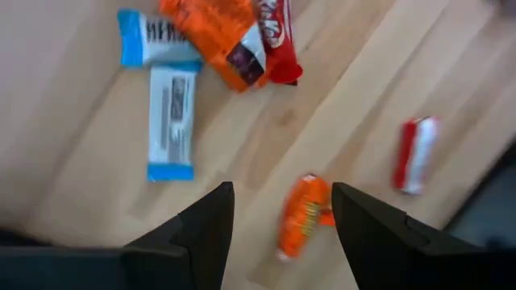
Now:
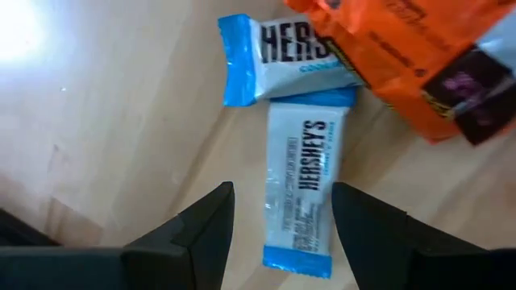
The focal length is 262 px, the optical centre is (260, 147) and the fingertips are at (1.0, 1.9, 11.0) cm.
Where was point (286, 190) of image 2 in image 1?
[163, 120]
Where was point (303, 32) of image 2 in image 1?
[170, 27]
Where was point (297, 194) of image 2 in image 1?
[170, 122]
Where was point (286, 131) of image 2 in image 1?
[162, 84]
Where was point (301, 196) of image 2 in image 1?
[172, 124]
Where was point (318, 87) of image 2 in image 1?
[179, 58]
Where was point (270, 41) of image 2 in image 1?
[152, 29]
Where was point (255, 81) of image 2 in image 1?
[143, 52]
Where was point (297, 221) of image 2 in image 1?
[170, 142]
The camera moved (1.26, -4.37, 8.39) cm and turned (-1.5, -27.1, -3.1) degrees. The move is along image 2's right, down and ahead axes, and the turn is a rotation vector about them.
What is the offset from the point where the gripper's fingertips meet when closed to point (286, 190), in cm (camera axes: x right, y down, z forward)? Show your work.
In image 1: (163, 120)
Lens distortion: small
With the camera's turn undone = (163, 120) rotated by (1.5, 27.1, 3.1) degrees = (293, 113)
Shift in y = 113 − 190 = -77 px
Pixels from centre = 113 − 147 = -34 px
Depth = (focal length × move down − pixels from centre × move ahead) ÷ shift = (262 × (-4.37) − (-34) × 8.39) ÷ (-77) = (-1144.94 − (-285.26)) ÷ (-77) = -859.68 ÷ (-77) = 11.2 cm
Right of the camera = (x − centre x) × depth ÷ focal length = (286 − 260) × 11.2 ÷ 262 = 1.1 cm
Down from the camera = (y − centre y) × depth ÷ focal length = (190 − 147) × 11.2 ÷ 262 = 1.8 cm
Offset = (right, down, depth) − fingertips = (1.1, 1.8, 11.2) − (1.0, 1.9, 11.0) = (0.1, -0.1, 0.2) cm
Between the fingers? yes
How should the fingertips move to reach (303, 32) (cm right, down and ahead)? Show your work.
In image 1: (170, 27)
Lens distortion: small
With the camera's turn undone = (170, 27) rotated by (1.5, 27.1, 3.1) degrees = (304, 22)
Shift in y = 22 − 32 = -10 px
Pixels from centre = 22 − 147 = -125 px
Depth = (focal length × move down − pixels from centre × move ahead) ÷ shift = (262 × (-4.37) − (-125) × 8.39) ÷ (-10) = (-1144.94 − (-1048.75)) ÷ (-10) = -96.19 ÷ (-10) = 9.6 cm
Right of the camera = (x − centre x) × depth ÷ focal length = (303 − 260) × 9.6 ÷ 262 = 1.6 cm
Down from the camera = (y − centre y) × depth ÷ focal length = (32 − 147) × 9.6 ÷ 262 = -4.2 cm
Offset = (right, down, depth) − fingertips = (1.6, -4.2, 9.6) − (1.0, 1.9, 11.0) = (0.6, -6.1, -1.4) cm
Between the fingers? no
